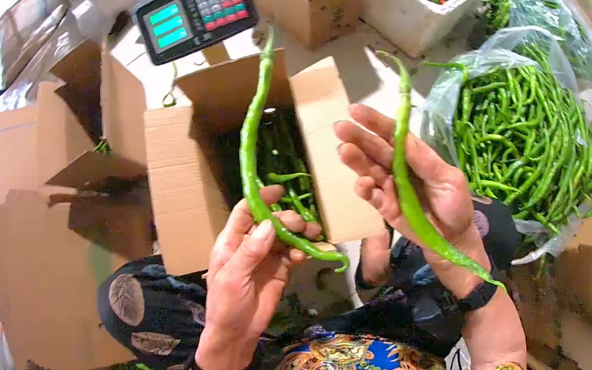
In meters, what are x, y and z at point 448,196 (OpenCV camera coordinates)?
(0.127, 0.007, 0.203)

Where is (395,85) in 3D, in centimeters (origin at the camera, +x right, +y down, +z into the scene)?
(29.5, -30.7, 74.6)

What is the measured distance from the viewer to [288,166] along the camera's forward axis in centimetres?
56.6

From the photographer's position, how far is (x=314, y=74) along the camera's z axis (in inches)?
16.44

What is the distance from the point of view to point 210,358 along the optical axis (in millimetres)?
211

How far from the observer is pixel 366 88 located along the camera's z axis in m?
0.75

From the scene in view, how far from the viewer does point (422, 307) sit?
1.200 feet

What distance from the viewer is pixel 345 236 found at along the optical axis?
16.34 inches

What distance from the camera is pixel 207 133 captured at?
446 mm

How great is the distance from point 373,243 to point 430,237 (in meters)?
0.41

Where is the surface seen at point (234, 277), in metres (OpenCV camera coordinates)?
(-0.051, 0.075, 0.211)

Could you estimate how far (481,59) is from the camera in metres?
0.45

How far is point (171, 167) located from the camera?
1.331 ft
